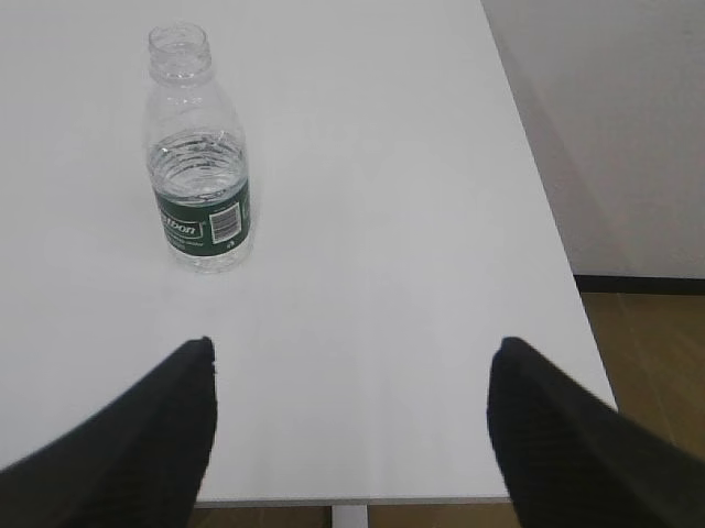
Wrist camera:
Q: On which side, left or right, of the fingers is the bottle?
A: left
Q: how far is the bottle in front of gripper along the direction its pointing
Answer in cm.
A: 20.5
